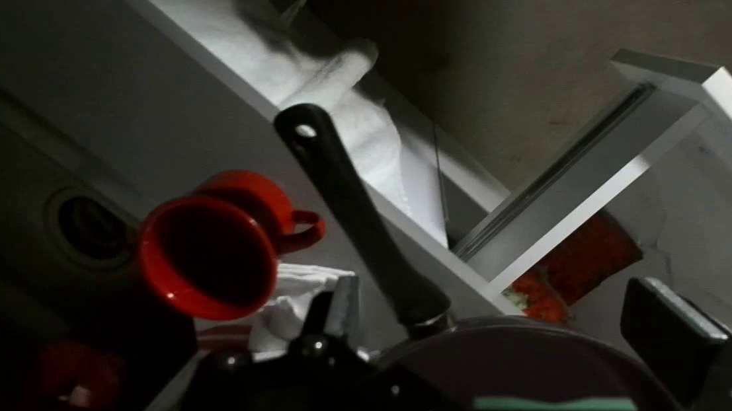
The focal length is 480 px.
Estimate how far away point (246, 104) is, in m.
0.353
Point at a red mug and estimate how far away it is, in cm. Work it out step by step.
Location: (216, 233)
Edges: (168, 303), (272, 183)
Apparent span = √((272 − 168)² + (303 − 183)²) = 159 px
Real span ≈ 10.9 cm
Depth = focal length × real span / apparent span = 480 × 10.9 / 159 = 32.9 cm
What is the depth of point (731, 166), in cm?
44.5
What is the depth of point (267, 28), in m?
0.680
